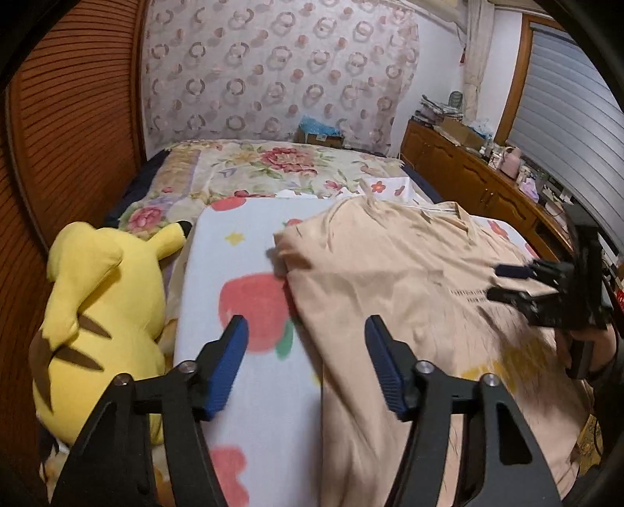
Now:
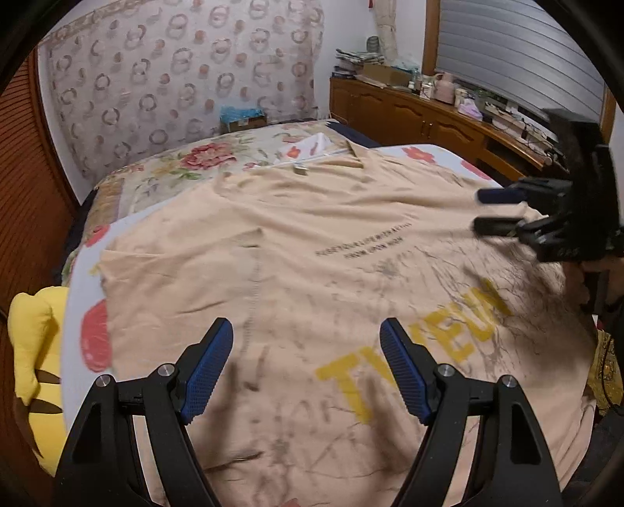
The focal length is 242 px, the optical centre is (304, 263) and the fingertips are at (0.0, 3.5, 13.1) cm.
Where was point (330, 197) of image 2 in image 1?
[451, 250]
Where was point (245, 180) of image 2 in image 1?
[388, 211]
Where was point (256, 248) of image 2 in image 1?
[414, 276]
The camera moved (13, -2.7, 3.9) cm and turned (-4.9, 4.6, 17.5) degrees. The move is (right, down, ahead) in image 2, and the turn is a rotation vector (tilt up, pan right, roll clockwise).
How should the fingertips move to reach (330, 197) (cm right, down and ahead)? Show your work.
In image 1: (451, 250)
Lens distortion: too large to triangulate
Depth by eye ~ 25.4 cm
Right of the camera ~ 2.7 cm
Down from the camera ~ -7.1 cm
From the fingertips = (right, down, depth) - fingertips = (2.7, -7.1, 25.4) - (0.0, 3.5, 13.1) = (2.7, -10.6, 12.3) cm
Between the fingers? no
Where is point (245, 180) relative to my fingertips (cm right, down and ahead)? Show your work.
In image 1: (388, 211)
Lens distortion: too large to triangulate
Depth by eye ~ 27.2 cm
Right of the camera ~ -7.1 cm
Down from the camera ~ -9.9 cm
From the fingertips = (right, down, depth) - fingertips = (-7.1, -9.9, 27.2) - (0.0, 3.5, 13.1) = (-7.1, -13.4, 14.1) cm
Between the fingers? no
